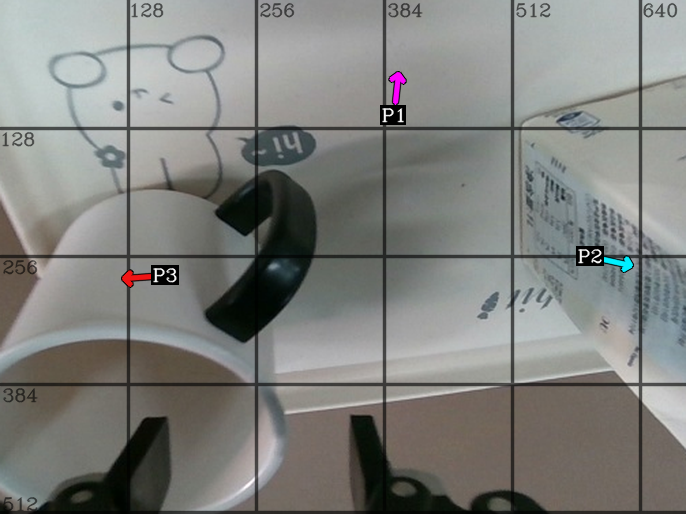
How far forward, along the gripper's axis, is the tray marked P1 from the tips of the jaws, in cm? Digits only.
3.5
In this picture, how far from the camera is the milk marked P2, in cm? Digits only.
16.2
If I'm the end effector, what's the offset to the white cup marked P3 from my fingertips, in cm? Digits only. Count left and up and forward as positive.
[3.8, 5.3, -0.8]
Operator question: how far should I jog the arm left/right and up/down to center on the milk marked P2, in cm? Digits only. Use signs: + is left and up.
[-11.5, 5.6]
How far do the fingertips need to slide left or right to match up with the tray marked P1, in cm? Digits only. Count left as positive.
-4.8
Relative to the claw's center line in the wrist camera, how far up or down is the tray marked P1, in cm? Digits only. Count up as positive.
12.0
